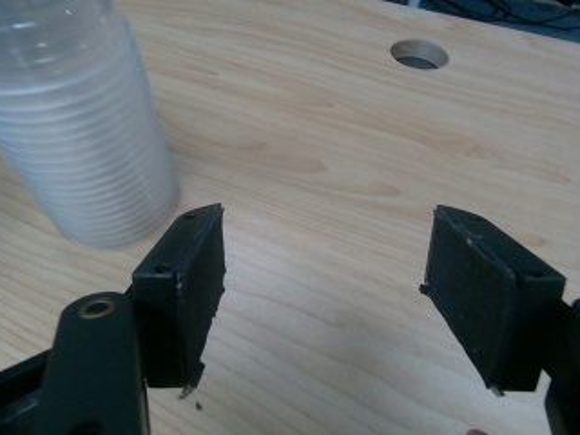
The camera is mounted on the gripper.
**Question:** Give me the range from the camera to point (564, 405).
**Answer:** 6.5 cm

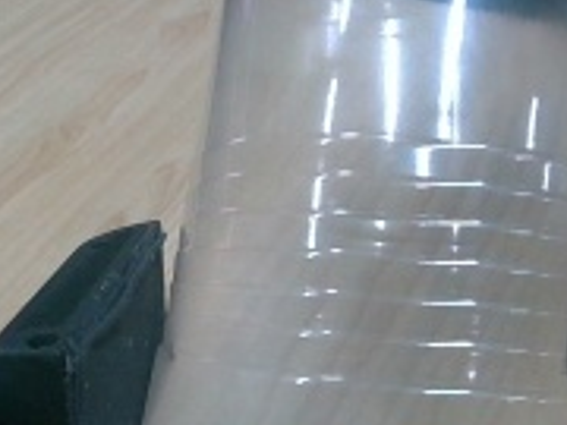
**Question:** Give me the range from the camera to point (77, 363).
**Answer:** 7.1 cm

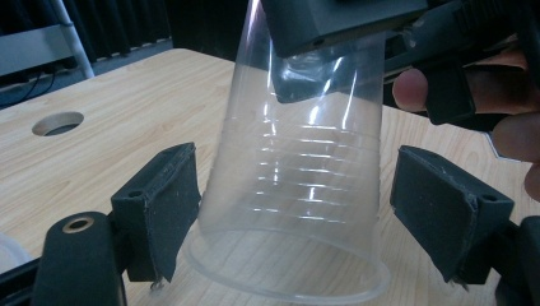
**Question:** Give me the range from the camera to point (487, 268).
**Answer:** 6.9 cm

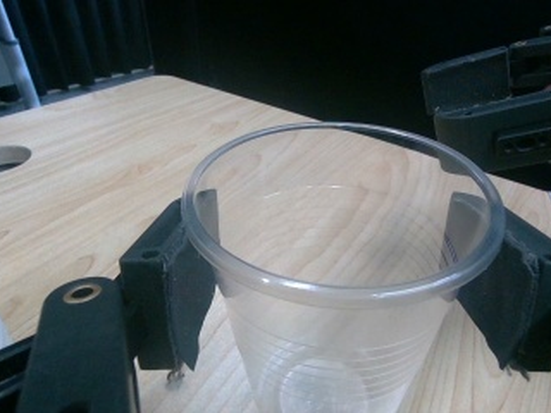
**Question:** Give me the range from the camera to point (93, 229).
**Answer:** 25.6 cm

